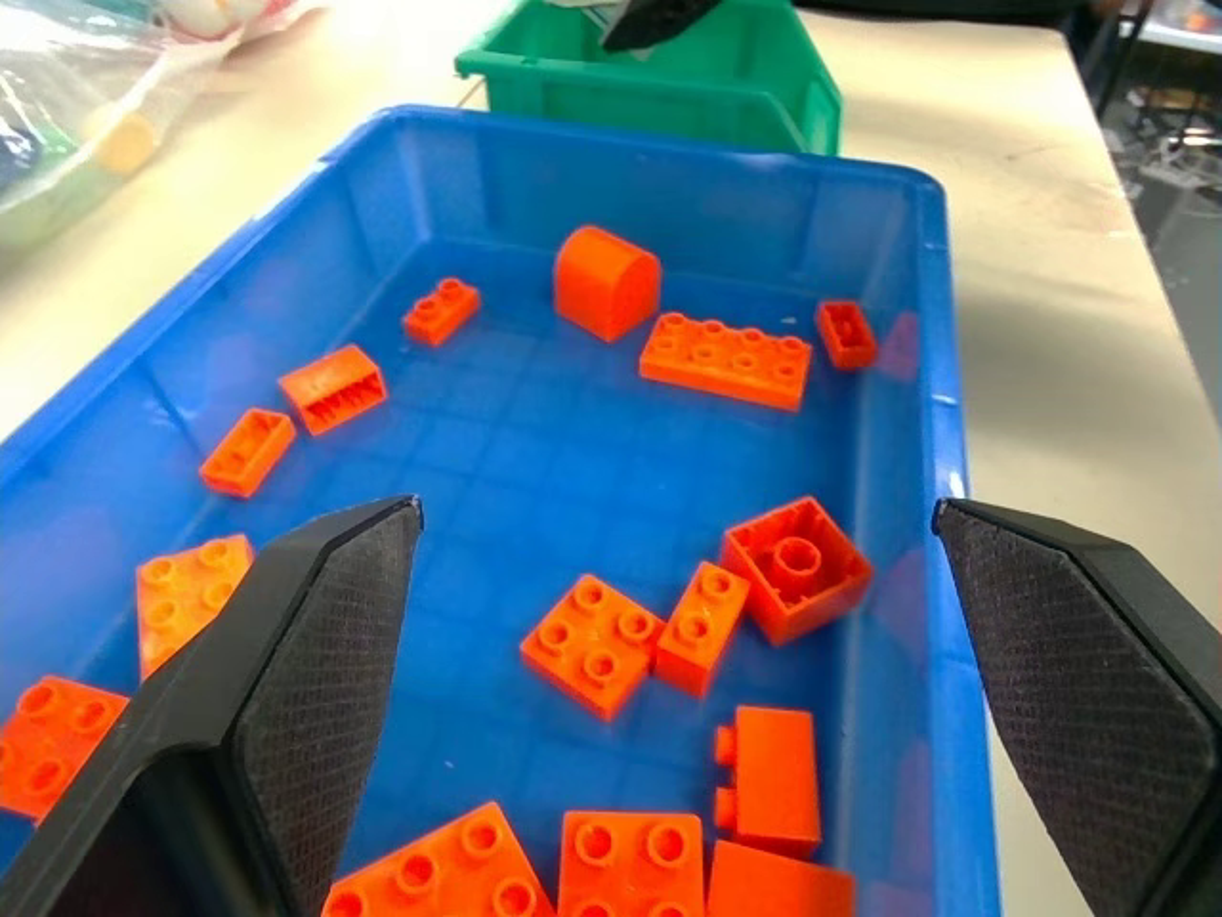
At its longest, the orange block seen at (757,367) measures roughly 6 cm.
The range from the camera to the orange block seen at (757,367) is 28 cm.
